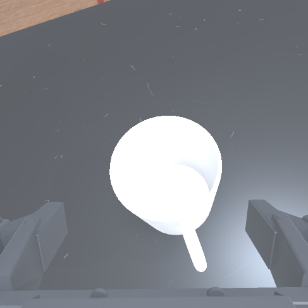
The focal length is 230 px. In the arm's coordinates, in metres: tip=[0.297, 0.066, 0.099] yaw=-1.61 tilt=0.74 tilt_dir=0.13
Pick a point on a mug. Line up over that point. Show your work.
Mug: at (168, 177)
Spot straight below the gripper: (176, 236)
Error right in the picture ≈ -0.007 m
Error up in the picture ≈ 0.069 m
Picture right, in the arm's axes = (cos(yaw), sin(yaw)) = (cos(-1.61), sin(-1.61)) = (-0.039, -0.999)
Picture up, in the arm's axes = (-sin(yaw), cos(yaw)) = (0.999, -0.039)
Move = error right * picture right + error up * picture up = -0.007 * (-0.039, -0.999) + 0.069 * (0.999, -0.039) = (0.069, 0.004) m
New position = tip + move = (0.297, 0.066) + (0.069, 0.004) = (0.366, 0.070) m
Distance to move = sqrt(0.069^2 + 0.004^2) = 0.069 m
Lined up before moving (within 0.02 m)? 0.069 >= 0.02, so no
